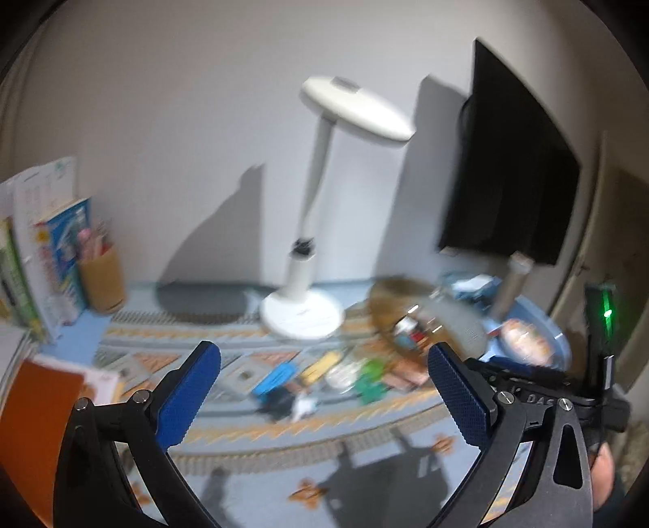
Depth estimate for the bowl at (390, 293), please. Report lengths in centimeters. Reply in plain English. The bowl at (390, 293) sits about 54.0 cm away.
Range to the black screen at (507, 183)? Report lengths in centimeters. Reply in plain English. Its depth is about 48.6 cm.
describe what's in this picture A two-jawed gripper with blue pads reaches toward a cluttered table with a white lamp, books, small colourful items on a patterned mat, and a black screen on the wall.
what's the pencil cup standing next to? a row of upright books
